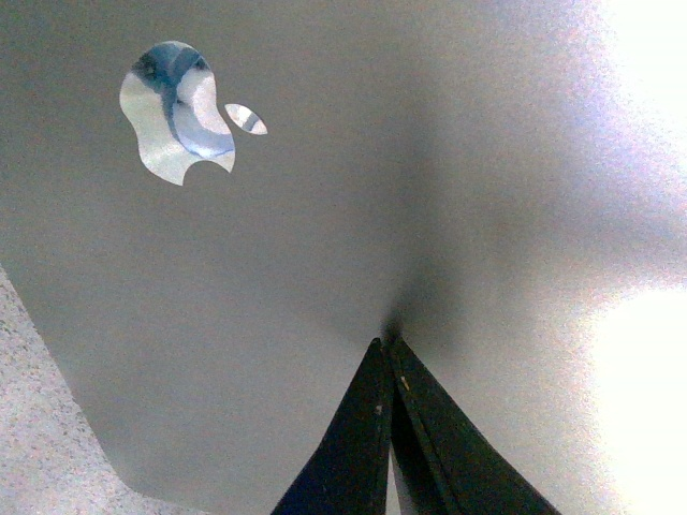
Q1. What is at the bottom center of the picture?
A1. It is the dark, pointed tips of what look like gripper fingers.

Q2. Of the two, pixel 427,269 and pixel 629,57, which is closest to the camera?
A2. pixel 629,57

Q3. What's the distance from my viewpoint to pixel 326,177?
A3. 88 millimeters

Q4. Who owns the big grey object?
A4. I can't tell from the photo who owns it.

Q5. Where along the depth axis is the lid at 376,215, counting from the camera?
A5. 88 millimeters

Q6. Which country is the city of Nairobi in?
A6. Kenya.

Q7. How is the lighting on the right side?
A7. Very bright, with overexposed glare.

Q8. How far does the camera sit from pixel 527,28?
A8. 65 millimeters

